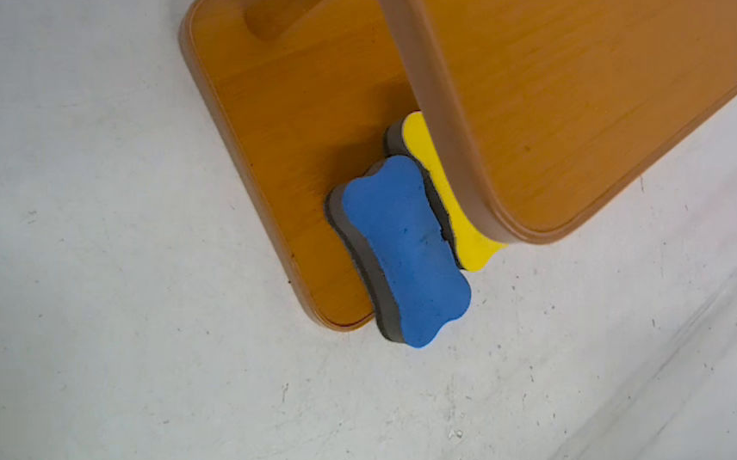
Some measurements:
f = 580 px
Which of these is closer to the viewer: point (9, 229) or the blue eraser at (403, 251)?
Point (9, 229)
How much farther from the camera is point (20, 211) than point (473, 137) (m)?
Roughly 0.091 metres
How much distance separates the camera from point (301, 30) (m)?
Roughly 0.240 metres
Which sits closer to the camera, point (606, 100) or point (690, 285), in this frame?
Point (606, 100)
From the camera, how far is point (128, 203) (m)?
Roughly 0.216 metres
